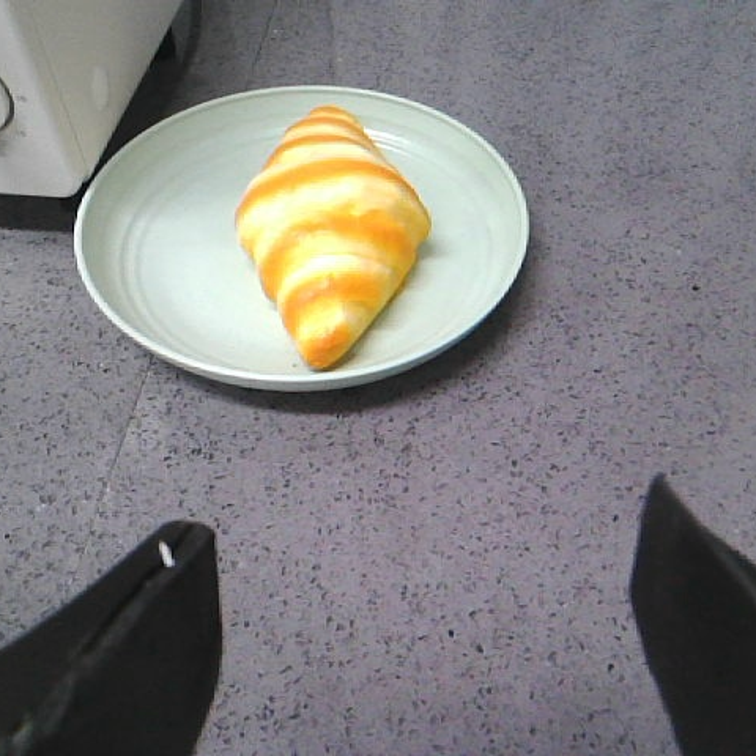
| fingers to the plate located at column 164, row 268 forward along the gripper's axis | 9.5 in. |
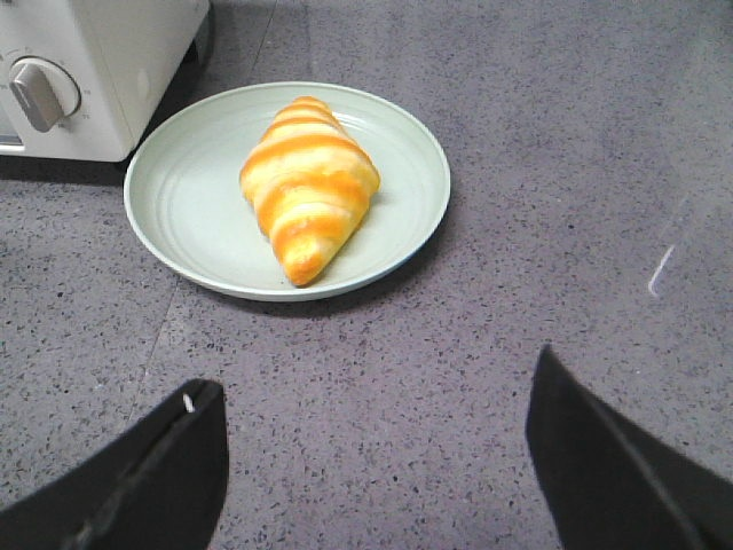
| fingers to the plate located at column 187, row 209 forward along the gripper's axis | 9.6 in. |
